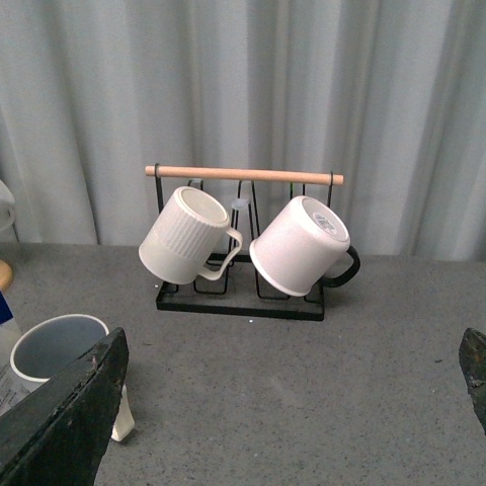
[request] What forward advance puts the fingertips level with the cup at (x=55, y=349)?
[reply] For the fingertips to be even with the cup at (x=55, y=349), the arm must advance 20.8 cm.
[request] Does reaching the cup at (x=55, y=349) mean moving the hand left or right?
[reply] Measured against the claw, the cup at (x=55, y=349) lies left.
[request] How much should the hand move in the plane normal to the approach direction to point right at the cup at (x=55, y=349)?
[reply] The sideways and vertical offset from the gripper's axis to the cup at (x=55, y=349) is 19.9 cm left and 20.8 cm down.
